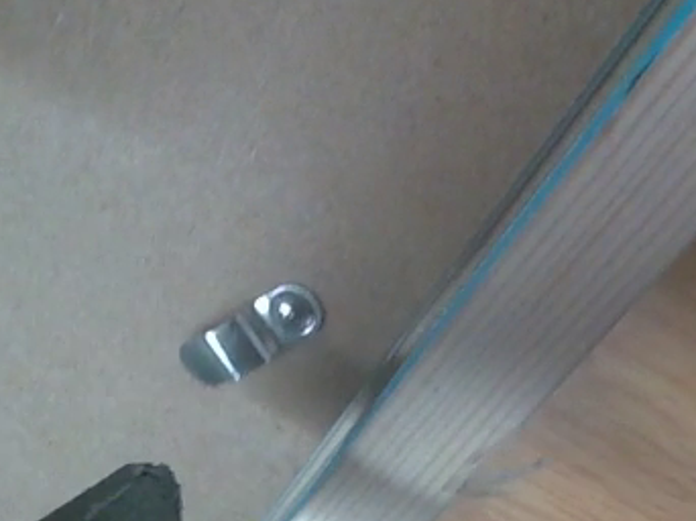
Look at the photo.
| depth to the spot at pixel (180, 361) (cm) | 13.0 |
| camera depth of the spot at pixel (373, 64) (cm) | 9.9 |
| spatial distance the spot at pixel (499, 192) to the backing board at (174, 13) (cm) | 4.8 |
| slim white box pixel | not in frame |
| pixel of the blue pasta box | not visible |
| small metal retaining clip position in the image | (255, 332) |
